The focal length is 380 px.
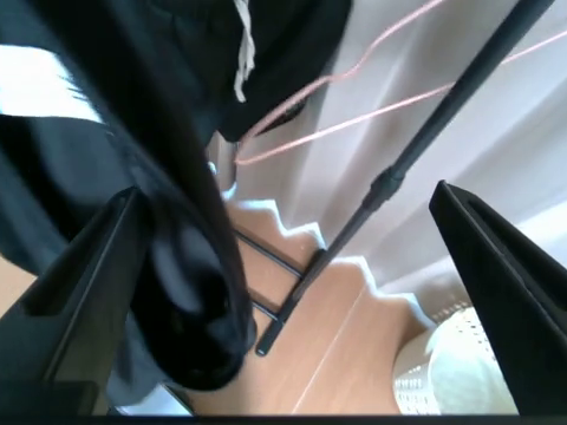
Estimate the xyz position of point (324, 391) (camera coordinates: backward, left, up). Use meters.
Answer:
(-1.170, -0.127, -0.545)

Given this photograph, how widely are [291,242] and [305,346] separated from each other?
13.68 inches

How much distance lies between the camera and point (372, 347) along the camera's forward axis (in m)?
1.25

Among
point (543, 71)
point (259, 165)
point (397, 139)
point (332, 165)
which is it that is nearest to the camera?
point (543, 71)

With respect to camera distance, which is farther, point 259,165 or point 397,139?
point 259,165

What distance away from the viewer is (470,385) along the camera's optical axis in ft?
4.03

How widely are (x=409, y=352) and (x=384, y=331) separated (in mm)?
143

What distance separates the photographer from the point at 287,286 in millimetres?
1284

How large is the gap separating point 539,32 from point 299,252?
94.6cm

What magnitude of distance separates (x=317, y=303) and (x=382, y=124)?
27.28 inches

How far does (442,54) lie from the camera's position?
590 mm

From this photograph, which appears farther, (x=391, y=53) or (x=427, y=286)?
(x=427, y=286)

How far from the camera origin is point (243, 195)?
4.378 feet

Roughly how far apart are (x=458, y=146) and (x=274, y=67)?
39.1cm

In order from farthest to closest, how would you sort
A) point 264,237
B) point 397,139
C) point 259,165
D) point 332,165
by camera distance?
point 264,237 → point 259,165 → point 332,165 → point 397,139

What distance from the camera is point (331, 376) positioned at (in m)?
1.19

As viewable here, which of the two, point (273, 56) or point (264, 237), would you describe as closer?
point (273, 56)

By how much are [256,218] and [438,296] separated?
0.64 metres

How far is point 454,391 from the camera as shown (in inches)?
47.85

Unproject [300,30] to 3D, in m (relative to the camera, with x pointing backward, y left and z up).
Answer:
(-0.586, -0.027, 0.277)

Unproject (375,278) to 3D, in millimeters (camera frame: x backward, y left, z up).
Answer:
(-1300, -309, -220)

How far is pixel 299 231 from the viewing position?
1.37 metres

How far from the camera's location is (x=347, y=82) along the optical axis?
2.323 feet
